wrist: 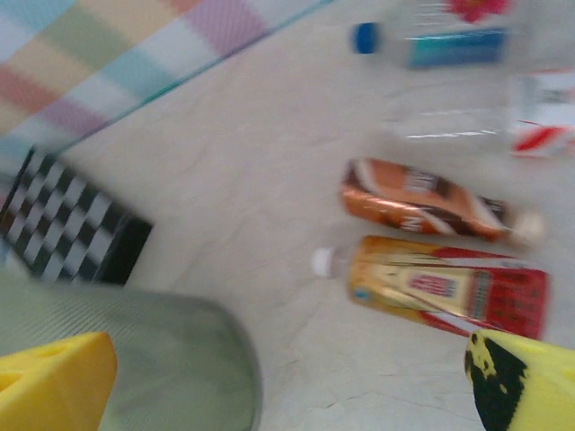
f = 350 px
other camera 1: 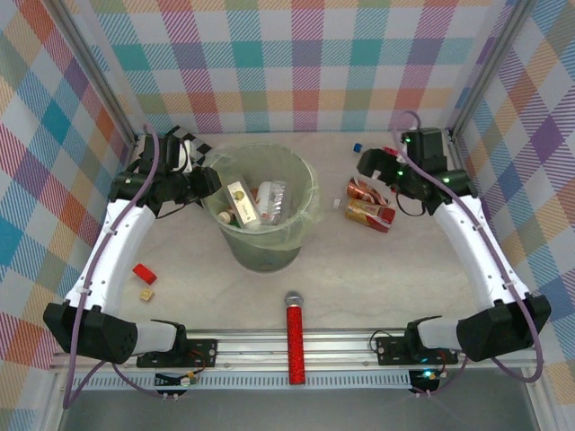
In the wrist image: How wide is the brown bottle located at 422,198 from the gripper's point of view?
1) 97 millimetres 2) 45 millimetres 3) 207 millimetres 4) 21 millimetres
2
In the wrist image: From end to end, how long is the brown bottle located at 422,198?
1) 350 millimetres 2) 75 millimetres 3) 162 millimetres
3
